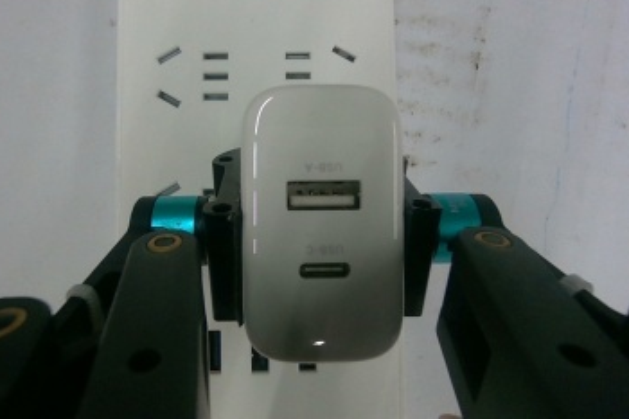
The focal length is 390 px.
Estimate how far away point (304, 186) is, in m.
0.088
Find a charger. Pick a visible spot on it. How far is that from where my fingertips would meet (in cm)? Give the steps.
Where the fingertips would meet: pixel (305, 232), depth ≈ 11.2 cm
Charger: pixel (322, 222), depth ≈ 8.7 cm
Forward = object depth - fingertip depth = 8.7 - 11.2 = -2.5 cm
Right of the fingertips ≈ 0.2 cm
Down from the fingertips ≈ -0.4 cm
Distance = √(forward² + right² + down²) = √((-2.5)² + 0.2² + (-0.4)²) = 2.5 cm
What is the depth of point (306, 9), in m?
0.120
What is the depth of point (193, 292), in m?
0.065
